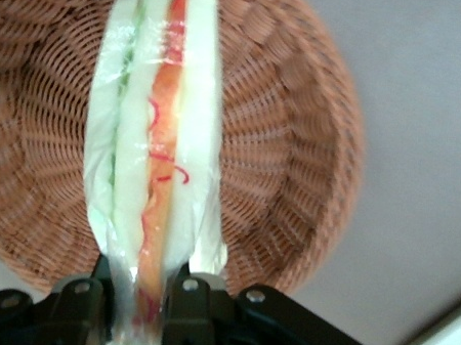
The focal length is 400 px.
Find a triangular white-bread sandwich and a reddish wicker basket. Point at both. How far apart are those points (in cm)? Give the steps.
Triangular white-bread sandwich: pixel (154, 119), depth ≈ 14.8 cm
Reddish wicker basket: pixel (16, 63), depth ≈ 29.6 cm
Gap across the image ≈ 12.6 cm
Depth gap = 29.6 - 14.8 = 14.8 cm
Total distance = √(gap across the image² + depth gap²) = √(12.6² + 14.8²) = 19.4 cm
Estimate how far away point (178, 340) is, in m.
0.09
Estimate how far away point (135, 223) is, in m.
0.14
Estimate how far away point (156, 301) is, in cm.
13.1
